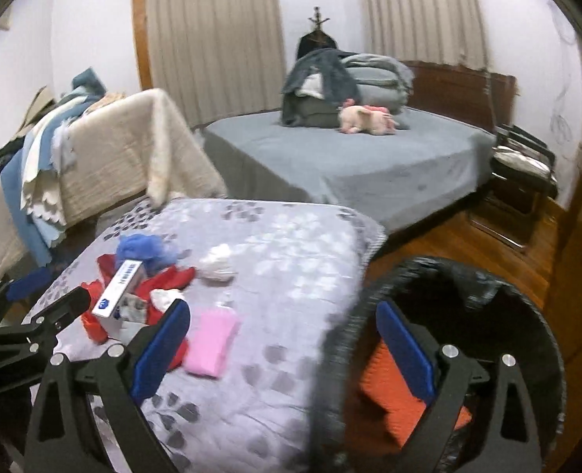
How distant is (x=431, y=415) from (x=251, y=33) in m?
2.938

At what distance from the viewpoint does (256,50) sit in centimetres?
202.8

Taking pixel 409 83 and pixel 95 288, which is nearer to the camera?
pixel 95 288

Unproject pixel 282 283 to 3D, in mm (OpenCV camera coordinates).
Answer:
(-11, 62, 310)

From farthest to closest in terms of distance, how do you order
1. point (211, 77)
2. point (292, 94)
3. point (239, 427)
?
point (211, 77), point (292, 94), point (239, 427)

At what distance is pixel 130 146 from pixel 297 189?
0.497m

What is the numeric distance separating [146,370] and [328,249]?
312 mm

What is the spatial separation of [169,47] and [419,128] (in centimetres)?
235.5

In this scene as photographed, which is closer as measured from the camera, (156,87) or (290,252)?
(290,252)

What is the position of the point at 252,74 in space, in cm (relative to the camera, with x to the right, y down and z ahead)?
(-40.4, -177.7, 217.5)

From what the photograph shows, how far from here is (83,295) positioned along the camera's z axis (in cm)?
11.8

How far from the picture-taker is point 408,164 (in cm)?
83.7

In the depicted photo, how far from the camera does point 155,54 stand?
5.125 feet

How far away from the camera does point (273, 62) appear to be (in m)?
2.185

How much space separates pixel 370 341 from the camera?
0.788ft

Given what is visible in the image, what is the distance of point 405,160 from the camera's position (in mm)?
839

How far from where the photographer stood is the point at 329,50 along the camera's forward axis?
1.188 metres

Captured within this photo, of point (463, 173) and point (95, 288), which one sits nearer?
point (95, 288)

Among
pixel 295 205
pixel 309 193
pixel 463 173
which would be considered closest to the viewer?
pixel 295 205

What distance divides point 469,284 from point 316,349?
212mm

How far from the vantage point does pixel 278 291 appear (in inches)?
11.83

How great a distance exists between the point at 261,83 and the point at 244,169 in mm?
1783

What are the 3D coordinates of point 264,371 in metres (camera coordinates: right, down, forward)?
(-0.026, 0.135, 0.212)
